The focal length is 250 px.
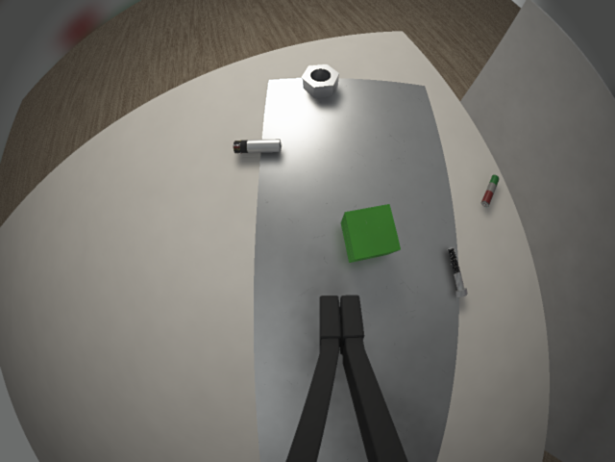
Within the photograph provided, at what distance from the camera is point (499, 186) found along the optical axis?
0.236 m

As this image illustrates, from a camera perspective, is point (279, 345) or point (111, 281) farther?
point (111, 281)

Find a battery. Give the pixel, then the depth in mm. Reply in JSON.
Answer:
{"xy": [258, 145], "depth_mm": 241}

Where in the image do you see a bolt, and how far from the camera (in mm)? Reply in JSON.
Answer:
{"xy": [457, 274], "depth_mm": 210}

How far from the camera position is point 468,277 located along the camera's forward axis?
0.219 meters

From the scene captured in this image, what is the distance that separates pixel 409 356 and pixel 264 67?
386 millimetres

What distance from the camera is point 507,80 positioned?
36.7cm

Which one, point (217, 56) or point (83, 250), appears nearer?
point (83, 250)

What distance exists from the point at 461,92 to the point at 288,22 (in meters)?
1.432

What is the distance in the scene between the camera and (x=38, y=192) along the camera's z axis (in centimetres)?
27.6

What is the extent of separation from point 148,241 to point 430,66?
442 mm

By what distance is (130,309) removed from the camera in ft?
0.748

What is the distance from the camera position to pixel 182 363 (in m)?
0.215

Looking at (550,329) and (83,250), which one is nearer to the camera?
(83,250)

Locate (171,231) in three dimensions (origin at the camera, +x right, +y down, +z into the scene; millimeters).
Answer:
(-149, 1, 243)

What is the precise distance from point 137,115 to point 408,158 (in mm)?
379

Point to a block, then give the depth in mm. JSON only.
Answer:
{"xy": [369, 233], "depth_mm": 193}

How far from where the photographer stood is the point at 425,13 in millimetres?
1515

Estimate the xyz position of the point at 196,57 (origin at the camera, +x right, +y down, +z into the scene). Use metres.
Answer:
(-0.868, -1.357, 1.469)

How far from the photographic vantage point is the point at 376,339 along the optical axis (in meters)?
0.212

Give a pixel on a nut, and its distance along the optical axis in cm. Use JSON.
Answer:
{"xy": [320, 75], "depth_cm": 26.4}
